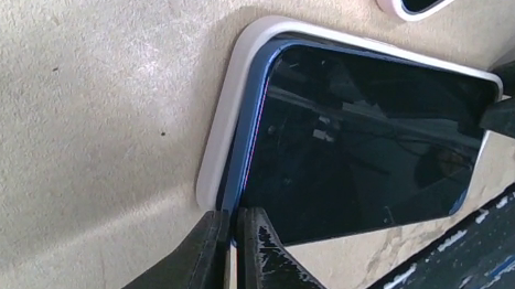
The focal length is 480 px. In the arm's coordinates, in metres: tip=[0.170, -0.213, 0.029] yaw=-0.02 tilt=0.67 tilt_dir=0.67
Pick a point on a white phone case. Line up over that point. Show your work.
White phone case: at (225, 124)
Where the gripper would land: (212, 193)
Gap right in the image ≈ 0.006 m
Gap up in the image ≈ 0.024 m
Image right, in the arm's axes = (cos(yaw), sin(yaw)) = (cos(-0.02), sin(-0.02)) = (1.000, -0.020)
Image up, in the arm's axes = (-sin(yaw), cos(yaw)) = (0.020, 1.000)
Move = gap right * image right + gap up * image up = 0.006 * (1.000, -0.020) + 0.024 * (0.020, 1.000) = (0.006, 0.024) m
New position = tip + move = (0.170, -0.213) + (0.006, 0.024) = (0.176, -0.189) m
Distance to move = sqrt(0.006^2 + 0.024^2) = 0.025 m
Already lined up (within 0.02 m)? 0.025 >= 0.02, so no
